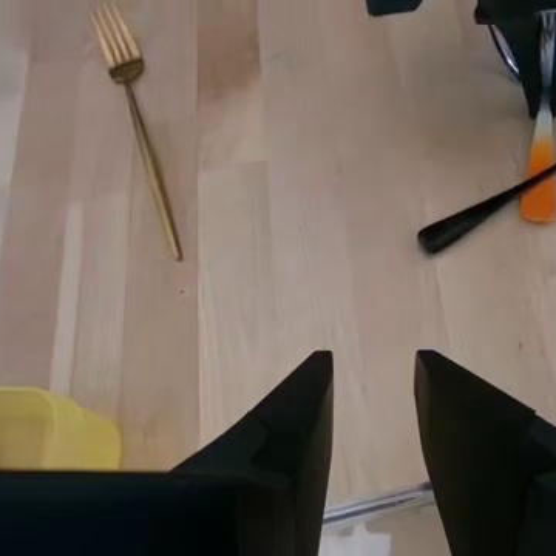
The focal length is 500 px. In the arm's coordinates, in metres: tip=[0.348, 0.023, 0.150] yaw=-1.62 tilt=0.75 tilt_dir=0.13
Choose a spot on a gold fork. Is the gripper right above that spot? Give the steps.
Gold fork: at (121, 48)
Going straight down, the gripper lands at: (398, 438)
Offset right in the picture: about -0.193 m
Offset up in the picture: about 0.287 m
Picture right, in the arm's axes = (cos(yaw), sin(yaw)) = (cos(-1.62), sin(-1.62)) = (-0.049, -0.999)
Picture up, in the arm's axes = (-sin(yaw), cos(yaw)) = (0.999, -0.049)
Move = offset right * picture right + offset up * picture up = -0.193 * (-0.049, -0.999) + 0.287 * (0.999, -0.049) = (0.296, 0.179) m
Goal = tip + move = (0.348, 0.023) + (0.296, 0.179) = (0.644, 0.202) m
Distance to move = sqrt(0.296^2 + 0.179^2) = 0.346 m
Lined up (within 0.02 m)? 0.346 >= 0.02, so no
